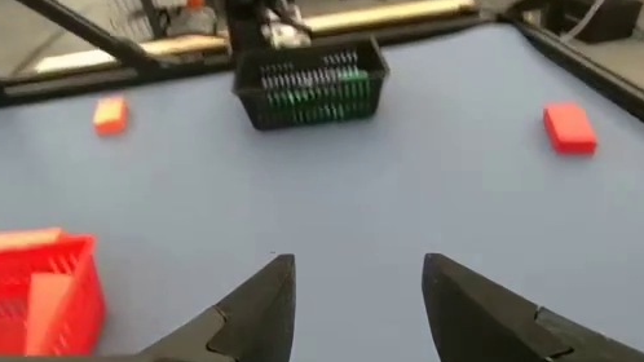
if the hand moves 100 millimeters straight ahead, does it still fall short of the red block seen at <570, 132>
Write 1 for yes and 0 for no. 1
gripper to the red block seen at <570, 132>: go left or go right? right
